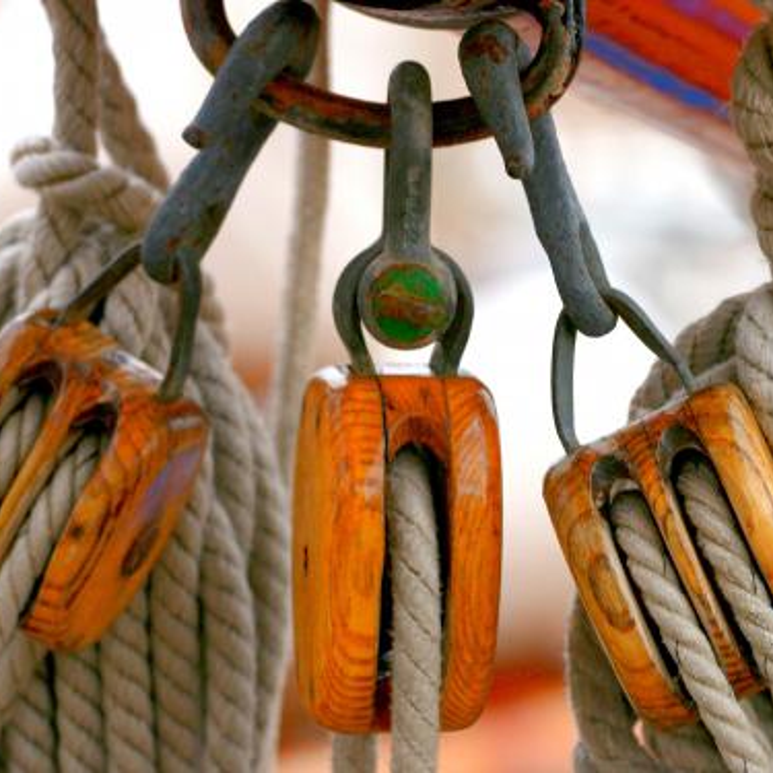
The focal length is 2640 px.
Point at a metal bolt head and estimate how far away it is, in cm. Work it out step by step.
Position in the image: (407, 301)
Opposite edges: (359, 289), (454, 314)
Span in the image = sqrt((454 - 359)^2 + (314 - 289)^2) = 98 px
True span ≈ 3.6 cm
Distance from the camera = focal length * true span / span in the image = 2640 * 3.6 / 98 = 97.0 cm
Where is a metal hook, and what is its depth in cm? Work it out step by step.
Position in the image: (539, 170)
Opposite edges: (477, 25), (600, 334)
Span in the image = sqrt((600 - 477)^2 + (334 - 25)^2) = 333 px
True span ≈ 12.7 cm
Distance from the camera = focal length * true span / span in the image = 2640 * 12.7 / 333 = 100.7 cm
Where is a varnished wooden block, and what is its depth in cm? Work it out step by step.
Position in the image: (359, 539)
Opposite edges: (380, 728), (400, 374)
Span in the image = sqrt((400 - 380)^2 + (728 - 374)^2) = 355 px
True span ≈ 13.2 cm
Distance from the camera = focal length * true span / span in the image = 2640 * 13.2 / 355 = 98.2 cm
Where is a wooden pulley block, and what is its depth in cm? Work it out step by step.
Position in the image: (108, 495)
Opposite edges: (54, 310), (79, 648)
Span in the image = sqrt((79 - 54)^2 + (648 - 310)^2) = 339 px
True span ≈ 14.0 cm
Distance from the camera = focal length * true span / span in the image = 2640 * 14.0 / 339 = 109.0 cm
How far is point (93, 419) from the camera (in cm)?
109.1
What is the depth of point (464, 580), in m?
0.98
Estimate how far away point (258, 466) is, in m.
1.25
